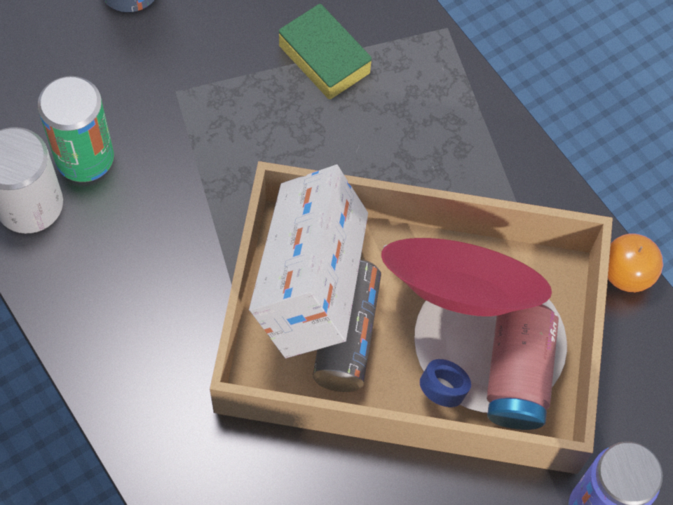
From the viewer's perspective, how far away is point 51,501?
2280 millimetres

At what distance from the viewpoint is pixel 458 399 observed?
4.447ft

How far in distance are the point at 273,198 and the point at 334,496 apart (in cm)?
33.9

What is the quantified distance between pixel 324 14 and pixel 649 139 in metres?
1.229

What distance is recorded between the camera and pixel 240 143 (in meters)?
1.525

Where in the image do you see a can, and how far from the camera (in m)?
[26, 182], 1.374 m

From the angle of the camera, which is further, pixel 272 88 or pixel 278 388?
pixel 272 88

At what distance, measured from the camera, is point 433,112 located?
155.0cm

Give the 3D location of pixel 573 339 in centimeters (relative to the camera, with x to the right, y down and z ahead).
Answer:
(25.3, 9.3, 143.3)

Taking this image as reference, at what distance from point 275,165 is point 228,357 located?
214mm

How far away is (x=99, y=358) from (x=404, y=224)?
1.190 feet

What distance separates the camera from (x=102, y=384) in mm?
1397

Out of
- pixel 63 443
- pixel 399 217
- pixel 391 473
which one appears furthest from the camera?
pixel 63 443

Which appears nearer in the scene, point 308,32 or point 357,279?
point 357,279

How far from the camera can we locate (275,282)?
51.49 inches

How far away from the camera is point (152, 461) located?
1.365 metres

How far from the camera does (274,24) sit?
5.234 ft

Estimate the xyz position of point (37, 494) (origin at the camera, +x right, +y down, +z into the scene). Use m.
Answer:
(-0.509, 0.413, 2.284)
